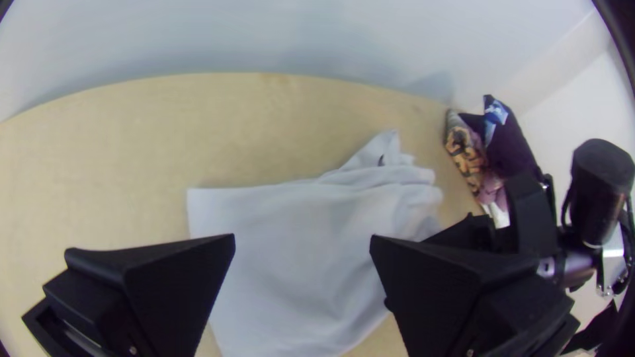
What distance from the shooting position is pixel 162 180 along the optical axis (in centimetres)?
21.2

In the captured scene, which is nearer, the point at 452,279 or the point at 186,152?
the point at 452,279

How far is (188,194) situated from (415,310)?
0.221 meters

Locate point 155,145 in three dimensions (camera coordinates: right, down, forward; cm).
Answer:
(-16.6, -4.3, 22.0)

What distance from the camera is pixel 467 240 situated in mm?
182

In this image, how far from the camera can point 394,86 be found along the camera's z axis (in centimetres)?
48.9

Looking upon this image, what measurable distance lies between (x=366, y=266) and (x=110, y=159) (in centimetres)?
31.8

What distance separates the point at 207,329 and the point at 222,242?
15.8 cm

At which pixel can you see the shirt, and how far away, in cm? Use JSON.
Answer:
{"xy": [297, 252], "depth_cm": 22.9}

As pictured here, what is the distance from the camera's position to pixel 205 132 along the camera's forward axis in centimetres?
24.8

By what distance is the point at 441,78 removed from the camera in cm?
49.1

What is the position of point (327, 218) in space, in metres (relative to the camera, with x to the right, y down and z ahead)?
(0.028, 0.039, 0.243)

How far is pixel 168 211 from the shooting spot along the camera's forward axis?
20.5 cm

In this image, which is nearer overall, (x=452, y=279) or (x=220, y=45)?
(x=452, y=279)

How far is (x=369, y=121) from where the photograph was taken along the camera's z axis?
1.156 feet

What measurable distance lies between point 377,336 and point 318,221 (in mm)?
176

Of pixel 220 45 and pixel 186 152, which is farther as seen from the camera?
pixel 220 45

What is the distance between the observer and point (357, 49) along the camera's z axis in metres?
0.353
